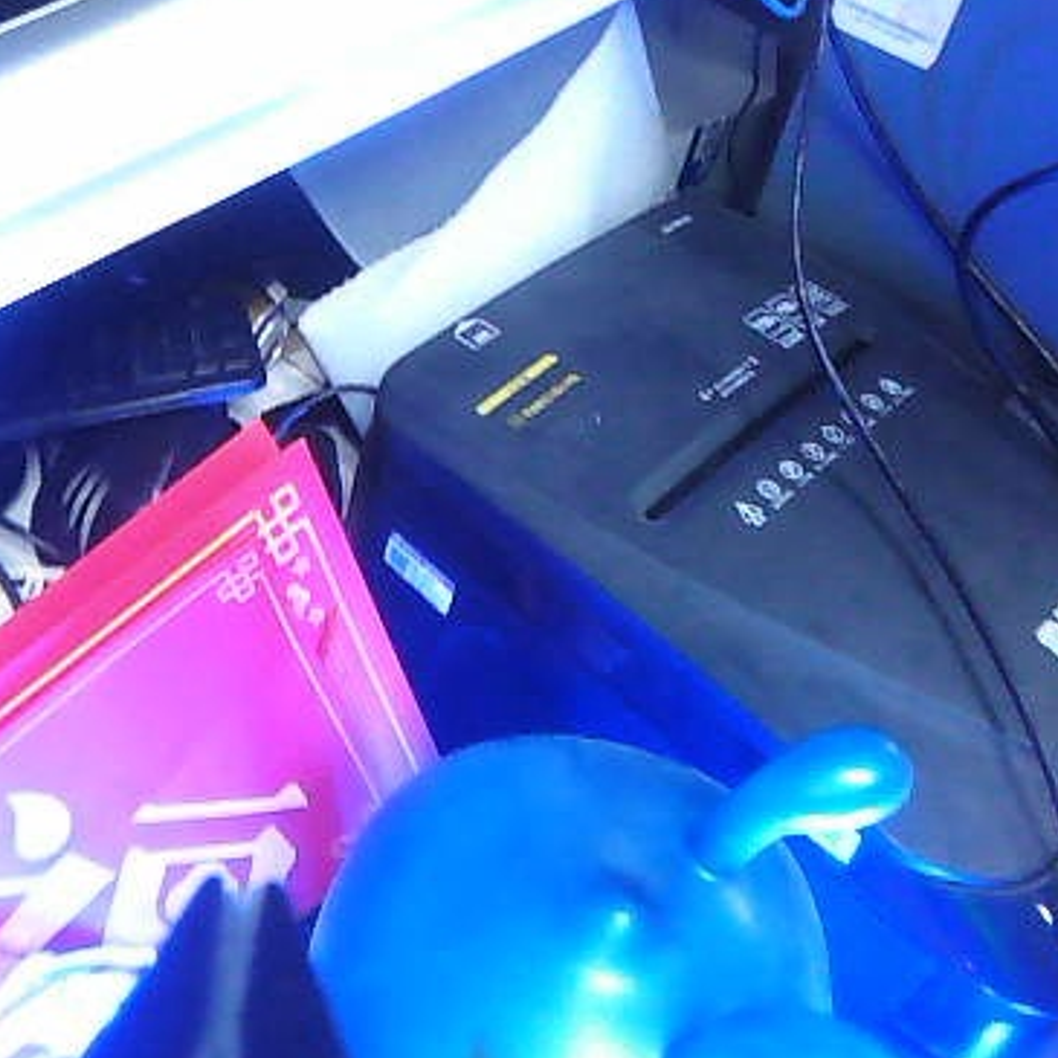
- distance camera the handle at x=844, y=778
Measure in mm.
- Its depth is about 381 mm.
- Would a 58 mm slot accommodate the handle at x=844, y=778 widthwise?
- Yes.
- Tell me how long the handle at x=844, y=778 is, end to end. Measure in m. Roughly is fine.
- Estimated 0.07 m.
